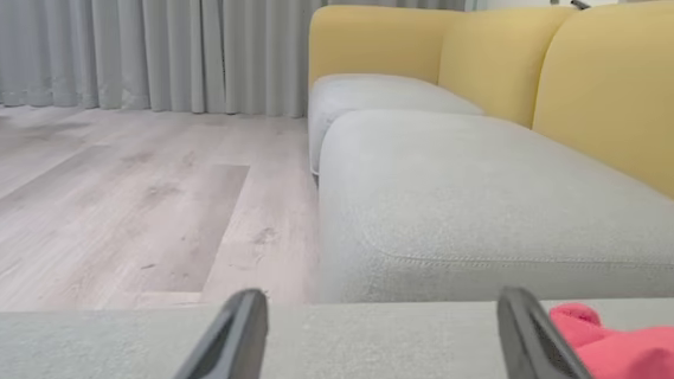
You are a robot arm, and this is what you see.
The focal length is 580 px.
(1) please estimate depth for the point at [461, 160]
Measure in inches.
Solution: 40.2
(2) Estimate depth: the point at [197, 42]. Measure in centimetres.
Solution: 363.3
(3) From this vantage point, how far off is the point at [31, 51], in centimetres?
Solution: 358.8
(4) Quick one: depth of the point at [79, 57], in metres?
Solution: 3.613
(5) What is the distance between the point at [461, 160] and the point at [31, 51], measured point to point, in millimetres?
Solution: 3331
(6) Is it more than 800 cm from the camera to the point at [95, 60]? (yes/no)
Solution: No
